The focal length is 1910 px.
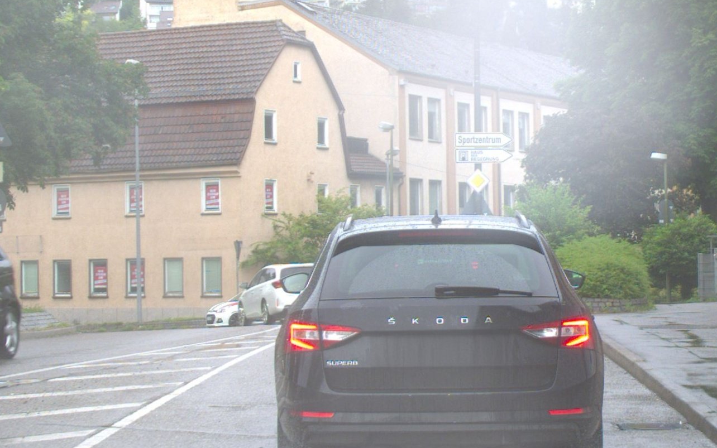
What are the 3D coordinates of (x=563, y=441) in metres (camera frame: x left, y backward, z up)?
(-0.99, -9.26, -1.05)

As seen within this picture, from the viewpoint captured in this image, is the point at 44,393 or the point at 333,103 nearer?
the point at 44,393

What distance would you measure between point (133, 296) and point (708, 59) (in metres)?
24.7

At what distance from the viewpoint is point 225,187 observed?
243ft

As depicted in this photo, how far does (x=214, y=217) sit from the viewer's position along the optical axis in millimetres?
74095

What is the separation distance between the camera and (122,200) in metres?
76.3

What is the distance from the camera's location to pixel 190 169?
244ft

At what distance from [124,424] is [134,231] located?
2467 inches

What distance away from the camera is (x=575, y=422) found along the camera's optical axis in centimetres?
931

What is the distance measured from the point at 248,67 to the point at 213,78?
4.88ft

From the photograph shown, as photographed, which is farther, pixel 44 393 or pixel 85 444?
pixel 44 393

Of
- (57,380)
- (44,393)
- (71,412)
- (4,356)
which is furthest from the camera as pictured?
(4,356)

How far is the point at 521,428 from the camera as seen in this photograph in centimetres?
924

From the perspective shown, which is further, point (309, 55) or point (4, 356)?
point (309, 55)

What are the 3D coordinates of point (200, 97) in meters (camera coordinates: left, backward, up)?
(6.21, -75.24, 4.96)

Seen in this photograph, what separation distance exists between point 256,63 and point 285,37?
1.69 m

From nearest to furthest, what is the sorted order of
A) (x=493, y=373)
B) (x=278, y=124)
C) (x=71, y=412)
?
(x=493, y=373)
(x=71, y=412)
(x=278, y=124)

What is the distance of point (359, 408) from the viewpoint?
30.5 ft

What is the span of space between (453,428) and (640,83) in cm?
6979

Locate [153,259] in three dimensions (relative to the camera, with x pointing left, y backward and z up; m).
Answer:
(8.13, -75.89, -1.40)

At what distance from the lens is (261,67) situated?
75284 millimetres

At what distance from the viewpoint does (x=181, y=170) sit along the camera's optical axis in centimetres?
7451

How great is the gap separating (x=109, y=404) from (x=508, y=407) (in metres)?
6.65
